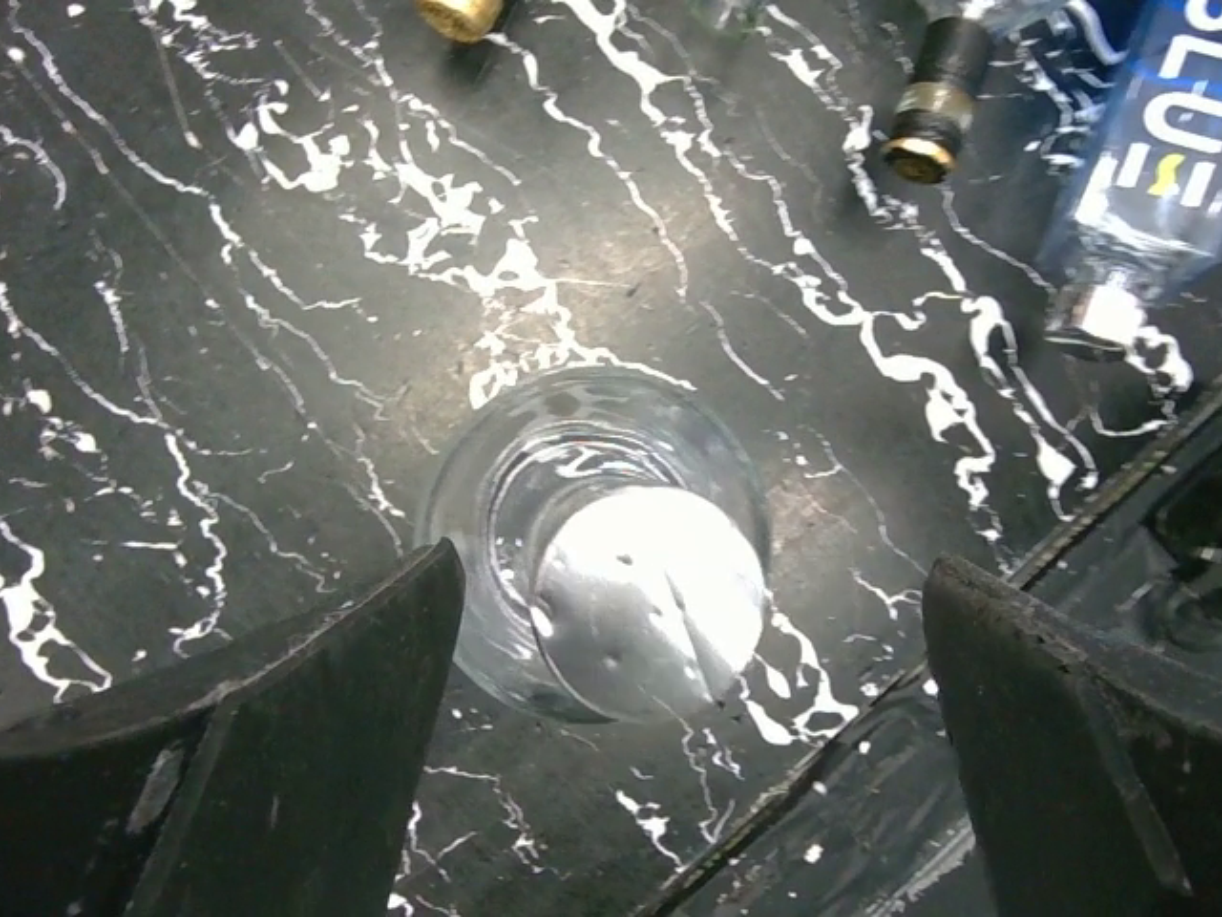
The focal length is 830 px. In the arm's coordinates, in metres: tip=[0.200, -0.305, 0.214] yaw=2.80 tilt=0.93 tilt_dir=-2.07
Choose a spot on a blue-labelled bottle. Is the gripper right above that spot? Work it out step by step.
Blue-labelled bottle: at (1144, 220)
Spot straight below the gripper: (686, 564)
Gap right in the image ≈ 0.202 m
Gap up in the image ≈ 0.119 m
Image right, in the arm's axes = (cos(yaw), sin(yaw)) = (cos(2.80), sin(2.80)) = (-0.942, 0.335)
Image up, in the arm's axes = (-sin(yaw), cos(yaw)) = (-0.335, -0.942)
Move = gap right · image right + gap up · image up = 0.202 · (-0.942, 0.335) + 0.119 · (-0.335, -0.942) = (-0.230, -0.044) m
Target = tip + move = (0.200, -0.305) + (-0.230, -0.044) = (-0.030, -0.349) m
Length of the move = √((-0.230)² + (-0.044)²) = 0.234 m
Lined up (within 0.02 m)? 0.234 ≥ 0.02, so no
